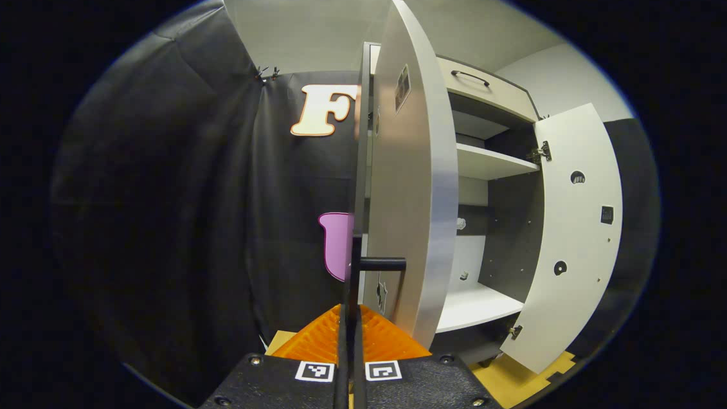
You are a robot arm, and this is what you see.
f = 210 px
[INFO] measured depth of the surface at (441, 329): 35.5 centimeters
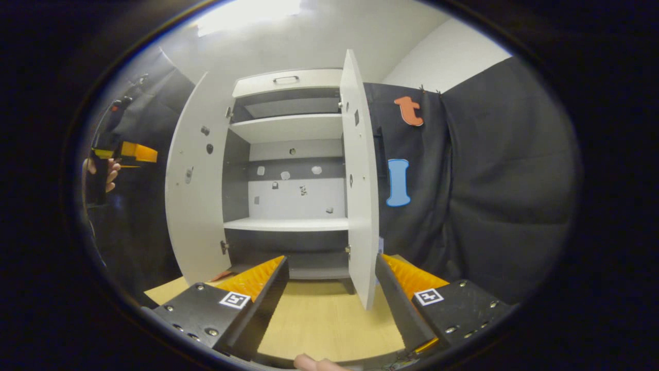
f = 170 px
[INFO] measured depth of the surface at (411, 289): 8.6 centimeters
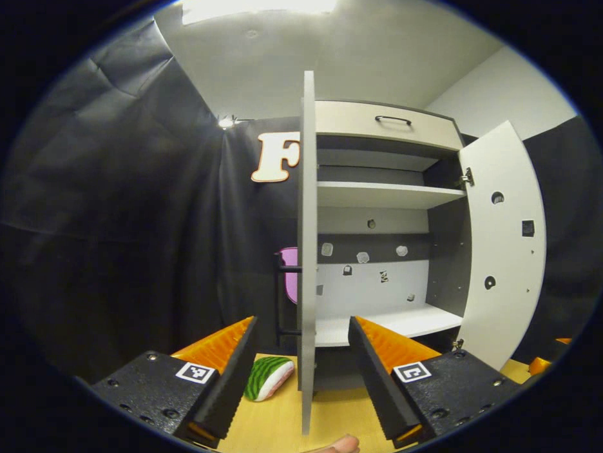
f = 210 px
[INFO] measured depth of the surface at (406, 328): 47.6 centimeters
